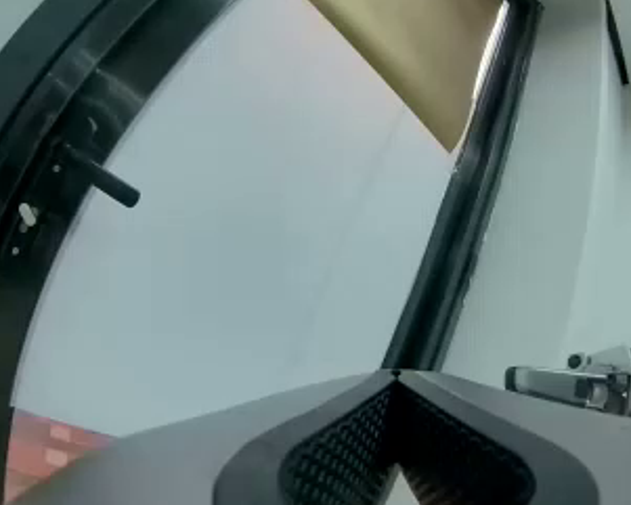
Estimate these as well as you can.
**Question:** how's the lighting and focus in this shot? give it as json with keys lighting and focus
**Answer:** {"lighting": "soft and fairly even, with a slightly cool tint", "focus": "a bit soft, with little fine detail"}

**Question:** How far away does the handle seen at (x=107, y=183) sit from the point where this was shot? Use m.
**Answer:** I'd say 0.375m.

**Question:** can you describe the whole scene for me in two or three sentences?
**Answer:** a grey gripper with dark textured pads sticks up from the bottom, in front of a big pale panel edged by a curved black frame on the left and a straight black bar on the right. a short black peg pokes out of the left frame and a tan piece with a pointed corner shows at the top. there's a pale wall with some silver hardware on the right, and a patch of reddish surface at the lower left.

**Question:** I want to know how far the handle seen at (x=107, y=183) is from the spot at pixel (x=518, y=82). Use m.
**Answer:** 1.146m or so.

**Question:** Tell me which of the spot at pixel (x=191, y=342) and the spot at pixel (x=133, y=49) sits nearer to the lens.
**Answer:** I'd say the spot at pixel (x=133, y=49).

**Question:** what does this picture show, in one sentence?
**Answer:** it's a close view past a grey gripper toward a large pale panel with black edging, next to a light wall.

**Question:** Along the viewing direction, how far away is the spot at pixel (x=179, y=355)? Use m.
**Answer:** That's 0.504m.

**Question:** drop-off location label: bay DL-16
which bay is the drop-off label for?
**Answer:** the drop-off label is for bay DL-16.

